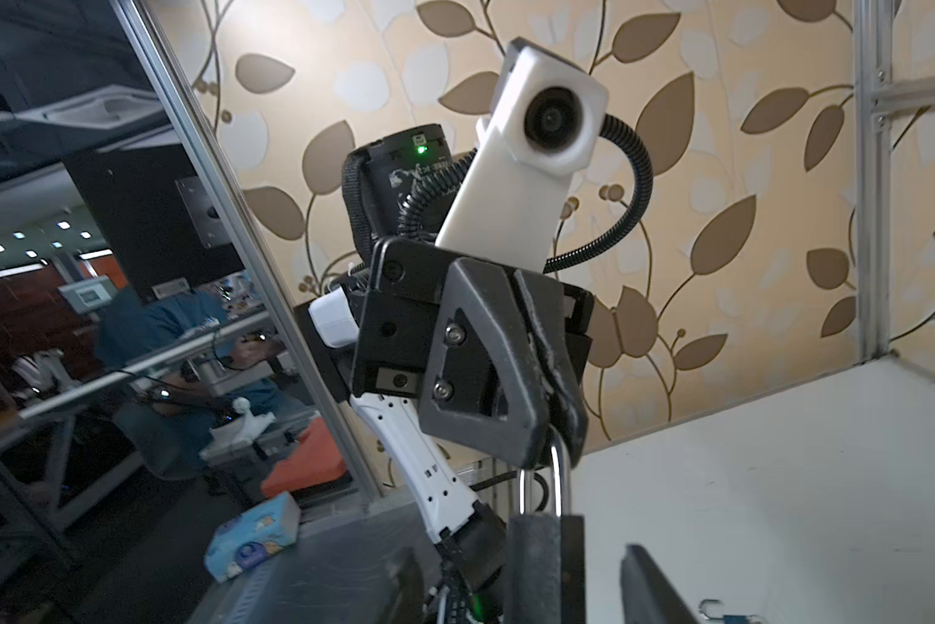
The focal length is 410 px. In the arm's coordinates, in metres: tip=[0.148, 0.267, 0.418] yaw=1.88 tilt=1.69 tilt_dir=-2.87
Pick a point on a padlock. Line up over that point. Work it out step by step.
Padlock: pixel (546, 588)
Spot straight below the gripper: (526, 593)
Offset right in the picture ≈ 0.006 m
Offset up in the picture ≈ -0.002 m
Picture right, in the arm's axes = (cos(yaw), sin(yaw)) = (cos(1.88), sin(1.88)) = (-0.304, 0.953)
Picture up, in the arm's axes = (-sin(yaw), cos(yaw)) = (-0.953, -0.304)
Move = offset right × picture right + offset up × picture up = 0.006 × (-0.304, 0.953) + (-0.002) × (-0.953, -0.304) = (0.000, 0.006) m
New position = tip + move = (0.148, 0.267) + (0.000, 0.006) = (0.148, 0.273) m
Distance to move = √(0.000² + 0.006²) = 0.006 m
Already lined up (within 0.02 m)? 0.006 < 0.02, so yes
